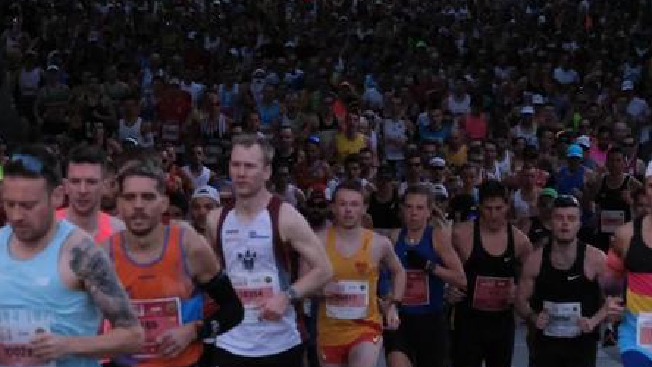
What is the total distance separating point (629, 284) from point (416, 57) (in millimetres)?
27327

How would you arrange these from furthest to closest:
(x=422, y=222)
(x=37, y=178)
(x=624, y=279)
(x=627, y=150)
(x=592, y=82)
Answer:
(x=592, y=82)
(x=627, y=150)
(x=422, y=222)
(x=624, y=279)
(x=37, y=178)

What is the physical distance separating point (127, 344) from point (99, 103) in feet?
74.8

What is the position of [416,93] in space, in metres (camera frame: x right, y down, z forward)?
(1.14, -1.14, 33.95)

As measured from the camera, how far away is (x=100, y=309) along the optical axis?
9144 mm

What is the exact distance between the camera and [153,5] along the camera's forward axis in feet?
181

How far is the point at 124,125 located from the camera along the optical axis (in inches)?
1114

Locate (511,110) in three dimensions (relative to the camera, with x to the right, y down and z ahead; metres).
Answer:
(2.27, -0.89, 32.89)

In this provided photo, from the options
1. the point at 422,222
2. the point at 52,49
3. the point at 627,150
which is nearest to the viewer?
the point at 422,222

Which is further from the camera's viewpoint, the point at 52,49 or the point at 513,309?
the point at 52,49

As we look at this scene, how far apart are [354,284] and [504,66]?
26.2 m

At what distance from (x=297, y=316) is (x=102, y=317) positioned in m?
3.81

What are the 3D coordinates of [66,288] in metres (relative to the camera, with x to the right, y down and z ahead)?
(-0.87, 0.35, 9.10)

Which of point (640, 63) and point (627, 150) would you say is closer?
point (627, 150)

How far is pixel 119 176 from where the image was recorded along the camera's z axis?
39.0ft

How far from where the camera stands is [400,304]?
583 inches

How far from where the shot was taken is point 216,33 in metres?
46.1

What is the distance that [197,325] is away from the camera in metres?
10.8

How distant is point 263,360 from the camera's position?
12.3 metres

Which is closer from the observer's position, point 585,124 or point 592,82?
point 585,124

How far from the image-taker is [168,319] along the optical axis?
1080 cm

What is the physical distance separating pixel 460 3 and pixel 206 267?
49644 mm

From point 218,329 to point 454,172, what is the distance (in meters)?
12.9
